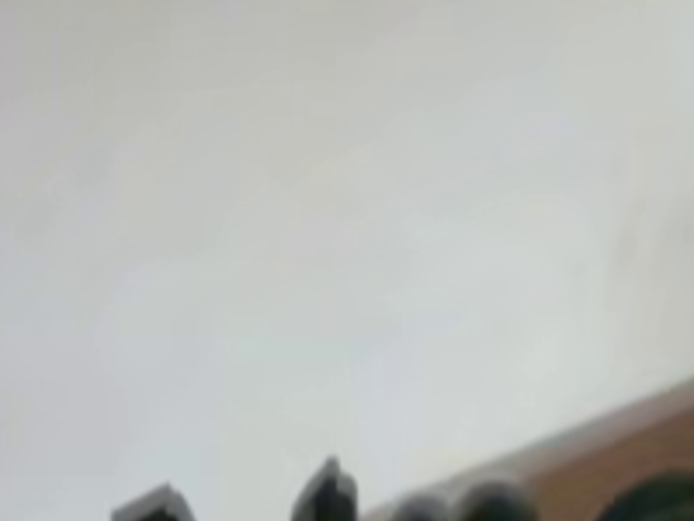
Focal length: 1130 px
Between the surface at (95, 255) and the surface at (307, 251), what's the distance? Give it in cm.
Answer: Roughly 10.4 cm in a straight line.
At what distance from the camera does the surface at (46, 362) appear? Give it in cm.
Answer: 54.0 cm, roughly.
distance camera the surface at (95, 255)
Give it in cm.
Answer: 53.1 cm, roughly.
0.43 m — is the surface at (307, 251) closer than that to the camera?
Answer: nope
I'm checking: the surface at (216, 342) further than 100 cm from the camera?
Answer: nope
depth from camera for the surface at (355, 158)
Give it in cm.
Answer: Roughly 57.5 cm from the viewpoint.
